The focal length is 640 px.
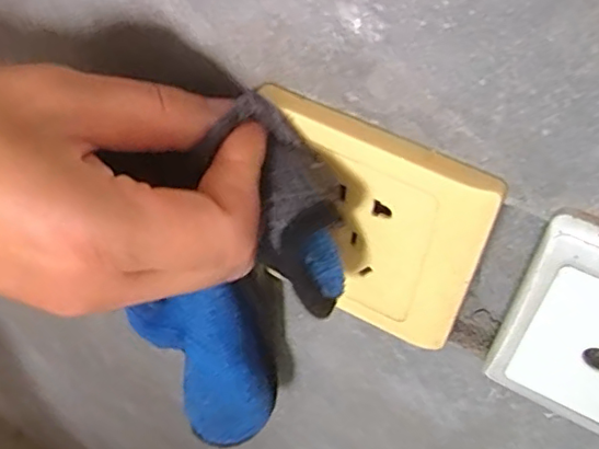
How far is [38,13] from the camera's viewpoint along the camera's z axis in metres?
0.257

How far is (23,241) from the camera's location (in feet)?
0.539

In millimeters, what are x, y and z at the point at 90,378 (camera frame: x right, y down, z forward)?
(-178, 132, 549)

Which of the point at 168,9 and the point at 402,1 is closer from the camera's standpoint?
the point at 402,1

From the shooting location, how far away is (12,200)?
16.2 centimetres

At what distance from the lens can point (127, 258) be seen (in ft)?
0.560

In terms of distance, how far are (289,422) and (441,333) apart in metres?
0.177

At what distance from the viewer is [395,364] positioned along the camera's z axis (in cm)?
27.8

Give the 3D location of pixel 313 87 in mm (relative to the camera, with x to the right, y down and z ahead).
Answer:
(5, -43, 204)

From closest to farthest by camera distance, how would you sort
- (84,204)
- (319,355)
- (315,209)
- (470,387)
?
1. (84,204)
2. (315,209)
3. (470,387)
4. (319,355)

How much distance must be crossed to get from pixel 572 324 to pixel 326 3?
0.121 meters

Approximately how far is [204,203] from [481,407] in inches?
6.20

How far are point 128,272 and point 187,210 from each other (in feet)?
0.075

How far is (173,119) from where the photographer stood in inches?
7.81

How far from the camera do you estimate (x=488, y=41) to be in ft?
0.531

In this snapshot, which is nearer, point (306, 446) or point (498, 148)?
point (498, 148)

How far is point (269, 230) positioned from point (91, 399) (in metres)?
0.466

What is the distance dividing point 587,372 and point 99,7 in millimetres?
211

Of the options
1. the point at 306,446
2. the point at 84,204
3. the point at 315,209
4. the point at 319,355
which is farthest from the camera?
the point at 306,446

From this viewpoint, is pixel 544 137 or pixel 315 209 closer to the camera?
pixel 544 137

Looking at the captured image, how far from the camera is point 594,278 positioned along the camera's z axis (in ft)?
0.586

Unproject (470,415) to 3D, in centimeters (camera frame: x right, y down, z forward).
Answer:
(7.5, 8.3, 27.3)

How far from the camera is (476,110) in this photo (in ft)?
0.580
